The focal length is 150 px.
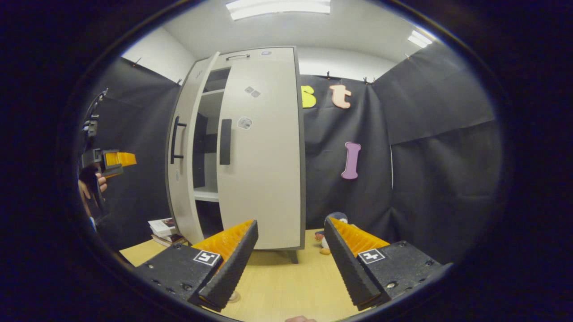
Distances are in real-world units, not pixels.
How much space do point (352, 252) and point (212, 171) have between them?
2.666 feet

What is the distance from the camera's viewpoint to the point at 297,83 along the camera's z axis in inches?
17.24

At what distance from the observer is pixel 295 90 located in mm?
435

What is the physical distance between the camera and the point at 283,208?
0.428 m

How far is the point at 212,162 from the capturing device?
0.738 meters

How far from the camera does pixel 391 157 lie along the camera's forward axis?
2.854ft

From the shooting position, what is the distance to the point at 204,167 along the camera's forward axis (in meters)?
0.731

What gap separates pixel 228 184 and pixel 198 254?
0.364 meters

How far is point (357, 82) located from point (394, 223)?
4.412ft

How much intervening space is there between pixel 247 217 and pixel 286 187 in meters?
0.168

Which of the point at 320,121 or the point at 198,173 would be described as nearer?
the point at 198,173

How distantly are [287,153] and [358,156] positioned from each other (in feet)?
2.340

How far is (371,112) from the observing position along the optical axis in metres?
0.903

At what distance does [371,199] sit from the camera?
91.8 centimetres

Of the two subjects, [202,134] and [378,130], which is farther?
[378,130]

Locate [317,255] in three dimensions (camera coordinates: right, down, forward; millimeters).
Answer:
(146, 495, 549)

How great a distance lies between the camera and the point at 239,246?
0.090 meters

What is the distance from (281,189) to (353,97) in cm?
100.8

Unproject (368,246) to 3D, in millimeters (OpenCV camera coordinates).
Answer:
(62, 71, 79)

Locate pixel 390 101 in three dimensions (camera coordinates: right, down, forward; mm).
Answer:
(770, -537, 766)

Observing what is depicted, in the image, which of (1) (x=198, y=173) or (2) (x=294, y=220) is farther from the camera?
(1) (x=198, y=173)
